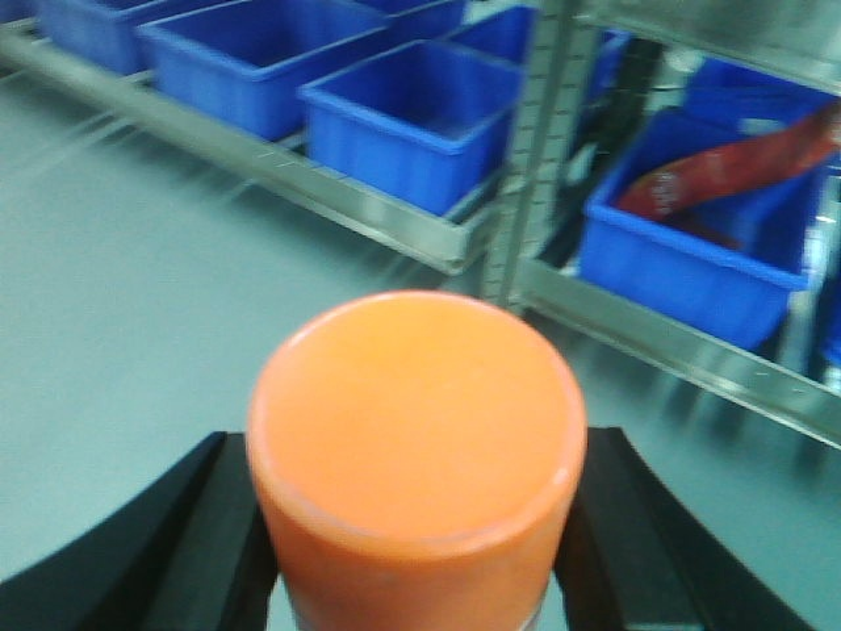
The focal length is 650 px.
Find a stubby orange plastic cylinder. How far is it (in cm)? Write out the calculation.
Position in the image: (418, 426)
Opposite edges: (250, 460), (582, 460)
Apparent size = 582 - 250 = 332 px
Real size: about 4.8 cm
Depth = focal length * real size / apparent size = 650 * 4.8 / 332 = 9.4 cm
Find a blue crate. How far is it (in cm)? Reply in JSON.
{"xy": [430, 101], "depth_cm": 170.9}
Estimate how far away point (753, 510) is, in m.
1.23
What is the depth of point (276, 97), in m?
1.48
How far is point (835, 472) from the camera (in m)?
1.35
